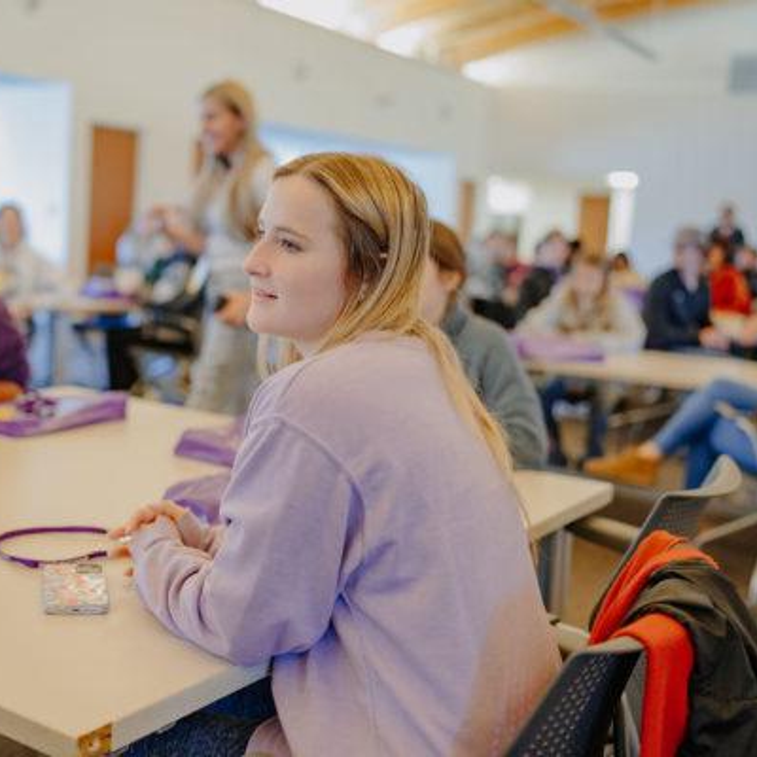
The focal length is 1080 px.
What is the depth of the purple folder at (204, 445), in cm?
213.7
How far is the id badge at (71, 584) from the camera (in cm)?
135.2
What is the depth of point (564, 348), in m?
4.422
